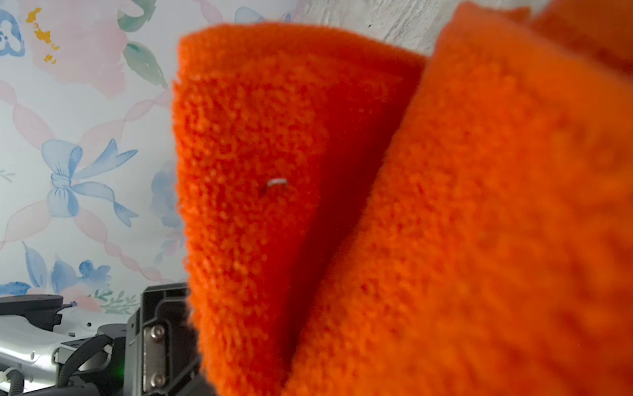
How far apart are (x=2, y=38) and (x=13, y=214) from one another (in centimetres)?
28.1

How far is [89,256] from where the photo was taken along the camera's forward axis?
691 mm

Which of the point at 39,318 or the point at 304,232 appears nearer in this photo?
the point at 304,232

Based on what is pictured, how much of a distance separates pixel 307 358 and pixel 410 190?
0.111 feet

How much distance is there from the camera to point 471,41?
0.065 metres

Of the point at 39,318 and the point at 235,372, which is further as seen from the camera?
the point at 39,318

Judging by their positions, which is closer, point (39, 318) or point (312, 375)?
point (312, 375)

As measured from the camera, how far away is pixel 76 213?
0.649 m

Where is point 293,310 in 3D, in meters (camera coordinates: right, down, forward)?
(-0.005, 0.021, 0.068)

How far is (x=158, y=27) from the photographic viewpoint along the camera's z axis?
62.0 centimetres

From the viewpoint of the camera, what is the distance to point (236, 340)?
0.063 m

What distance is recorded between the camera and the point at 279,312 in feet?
0.217

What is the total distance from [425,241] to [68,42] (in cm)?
70.6

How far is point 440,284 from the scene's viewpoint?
0.176ft

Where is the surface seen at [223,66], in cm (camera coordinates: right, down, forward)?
(-1.7, -2.2, 6.2)

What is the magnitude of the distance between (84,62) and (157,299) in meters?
0.579

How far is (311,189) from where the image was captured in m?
0.067

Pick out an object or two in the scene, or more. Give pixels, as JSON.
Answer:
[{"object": "cloth", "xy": [518, 248]}]
